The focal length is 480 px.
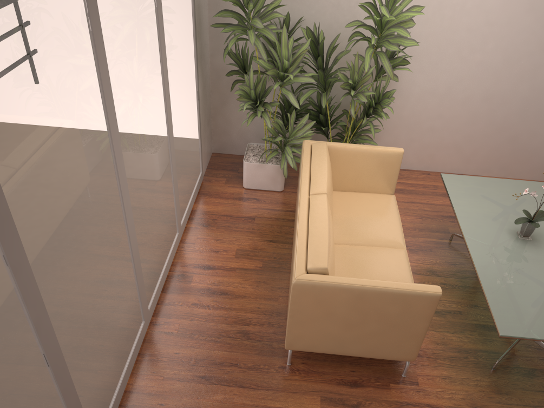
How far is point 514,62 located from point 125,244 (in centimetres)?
406

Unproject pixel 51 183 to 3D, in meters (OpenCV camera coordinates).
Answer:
(-0.87, -0.08, 1.90)

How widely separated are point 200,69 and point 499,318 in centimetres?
328

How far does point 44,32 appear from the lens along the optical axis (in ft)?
5.89

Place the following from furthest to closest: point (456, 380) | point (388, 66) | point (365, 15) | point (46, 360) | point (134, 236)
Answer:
point (365, 15) → point (388, 66) → point (456, 380) → point (134, 236) → point (46, 360)

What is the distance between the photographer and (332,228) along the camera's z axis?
10.4 feet

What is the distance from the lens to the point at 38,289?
1.81m

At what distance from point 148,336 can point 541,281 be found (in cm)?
272

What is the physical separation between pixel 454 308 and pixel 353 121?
2.02m

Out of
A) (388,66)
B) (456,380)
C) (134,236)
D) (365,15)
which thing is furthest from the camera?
(365,15)

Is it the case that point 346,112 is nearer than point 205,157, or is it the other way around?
point 346,112

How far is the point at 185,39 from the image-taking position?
3.92 metres

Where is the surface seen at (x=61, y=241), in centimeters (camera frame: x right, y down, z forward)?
(-89, 16, 200)

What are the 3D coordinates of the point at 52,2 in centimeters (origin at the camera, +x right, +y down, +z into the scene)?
(-81, -74, 184)

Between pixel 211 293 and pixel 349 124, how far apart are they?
2.54m

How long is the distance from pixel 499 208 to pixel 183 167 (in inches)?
104

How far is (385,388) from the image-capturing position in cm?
305

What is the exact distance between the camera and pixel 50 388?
1.96m

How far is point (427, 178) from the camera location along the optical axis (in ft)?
17.4

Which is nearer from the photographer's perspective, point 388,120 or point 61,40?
point 61,40

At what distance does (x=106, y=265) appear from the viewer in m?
2.51

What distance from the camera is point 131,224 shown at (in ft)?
9.39
